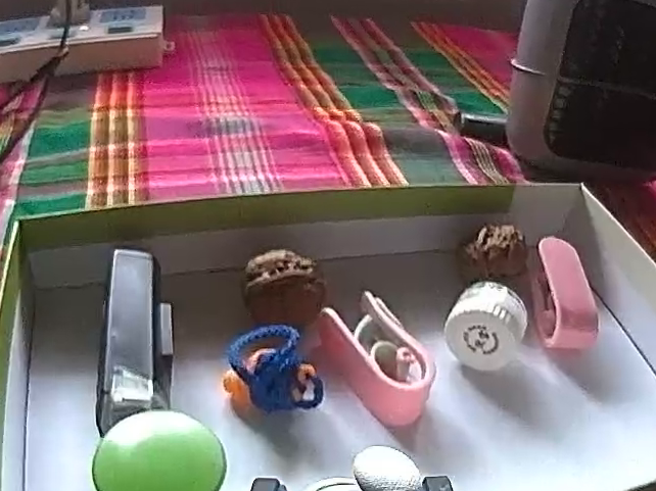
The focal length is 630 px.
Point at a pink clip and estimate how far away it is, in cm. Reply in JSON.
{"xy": [380, 358], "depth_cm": 21.1}
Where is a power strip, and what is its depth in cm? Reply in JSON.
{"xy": [120, 36], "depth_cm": 37.0}
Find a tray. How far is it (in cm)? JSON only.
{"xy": [556, 451], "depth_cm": 20.5}
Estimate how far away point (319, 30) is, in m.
0.487
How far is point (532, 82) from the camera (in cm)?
31.0
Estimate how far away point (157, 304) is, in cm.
19.8
